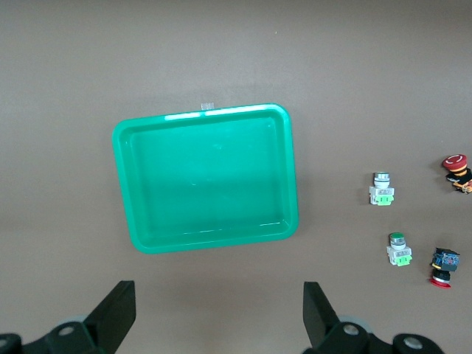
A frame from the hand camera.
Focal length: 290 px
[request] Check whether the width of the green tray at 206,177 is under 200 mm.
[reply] No.
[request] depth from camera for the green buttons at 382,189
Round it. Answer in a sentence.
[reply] Along the camera's viewing axis, the green buttons at 382,189 is 56 cm out.
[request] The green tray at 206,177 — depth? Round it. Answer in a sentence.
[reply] Relative to the camera, the green tray at 206,177 sits at a depth of 57 cm.
